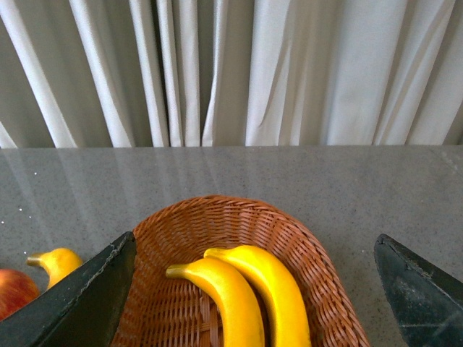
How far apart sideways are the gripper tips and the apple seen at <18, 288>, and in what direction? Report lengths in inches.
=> 8.8 inches to the left.
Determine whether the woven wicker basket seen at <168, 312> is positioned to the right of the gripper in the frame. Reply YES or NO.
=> NO.
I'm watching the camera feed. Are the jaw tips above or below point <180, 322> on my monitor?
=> Above.
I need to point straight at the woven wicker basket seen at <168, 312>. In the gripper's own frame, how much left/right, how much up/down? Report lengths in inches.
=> 3.1 inches to the left; 8.6 inches down.
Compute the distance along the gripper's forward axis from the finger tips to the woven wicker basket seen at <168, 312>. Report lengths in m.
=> 0.122 meters.
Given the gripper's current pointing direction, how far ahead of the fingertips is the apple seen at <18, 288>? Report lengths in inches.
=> 4.6 inches.
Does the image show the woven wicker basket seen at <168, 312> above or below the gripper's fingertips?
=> Below.
